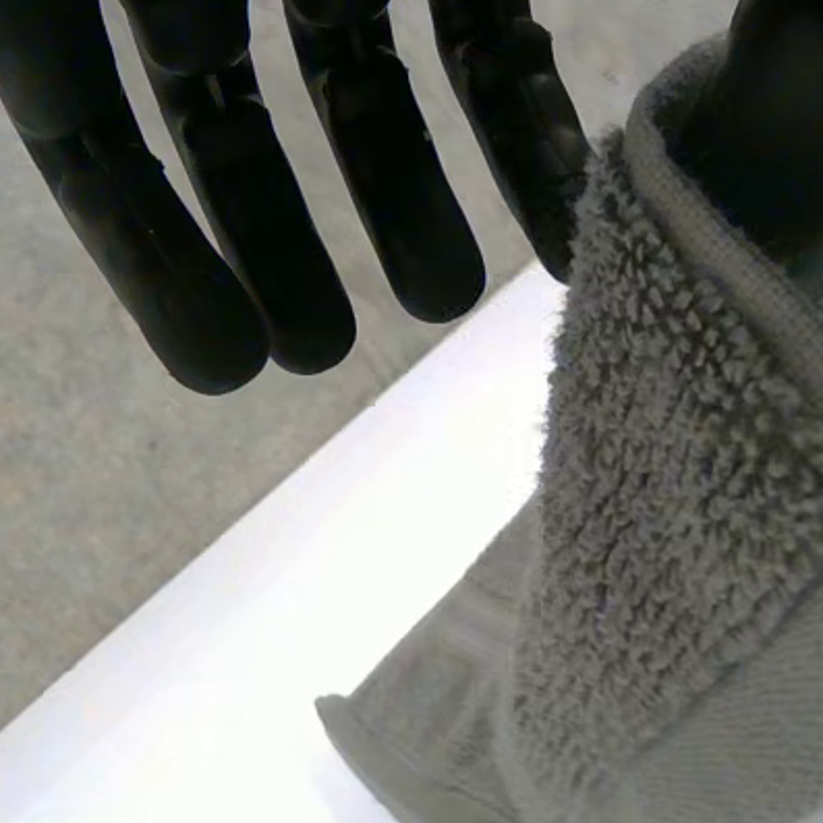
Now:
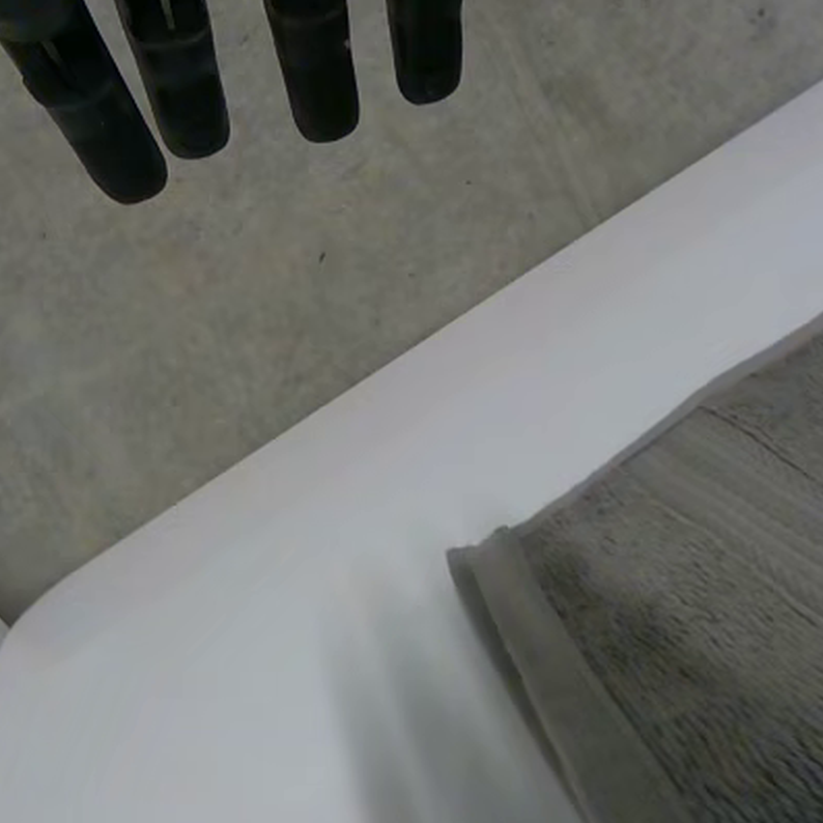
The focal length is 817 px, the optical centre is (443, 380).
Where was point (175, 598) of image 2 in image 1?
[52, 797]
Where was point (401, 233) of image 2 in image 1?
[222, 414]
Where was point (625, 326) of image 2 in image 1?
[421, 482]
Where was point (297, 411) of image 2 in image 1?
[145, 589]
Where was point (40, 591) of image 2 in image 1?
out of view
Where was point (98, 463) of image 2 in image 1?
out of view
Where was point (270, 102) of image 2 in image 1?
[89, 318]
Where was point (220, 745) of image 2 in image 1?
out of view
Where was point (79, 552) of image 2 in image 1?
out of view
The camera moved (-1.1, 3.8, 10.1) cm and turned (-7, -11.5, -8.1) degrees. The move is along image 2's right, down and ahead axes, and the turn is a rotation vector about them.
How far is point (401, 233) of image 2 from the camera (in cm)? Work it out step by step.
Same point in image 1: (222, 414)
Lens distortion: small
Corrected for the turn = (222, 414) rotated by (7, 11.5, 8.1) degrees = (395, 295)
Disparity in y = 295 - 233 = 62 px
Pixels from centre = 295 - 380 = -85 px
Depth = (focal length * move down - pixels from centre * move ahead) / disparity = (817 * 3.8 - (-85) * 10.1) / 62 = (3104.6 - (-858.5)) / 62 = 3963.1 / 62 = 63.9 cm
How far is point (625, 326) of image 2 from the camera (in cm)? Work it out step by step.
Same point in image 1: (421, 482)
Lens distortion: small
Corrected for the turn = (421, 482) rotated by (7, 11.5, 8.1) degrees = (578, 390)
Disparity in y = 390 - 326 = 64 px
Pixels from centre = 390 - 380 = 10 px
Depth = (focal length * move down - pixels from centre * move ahead) / disparity = (817 * 3.8 - 10 * 10.1) / 64 = (3104.6 - 101) / 64 = 3003.6 / 64 = 46.9 cm
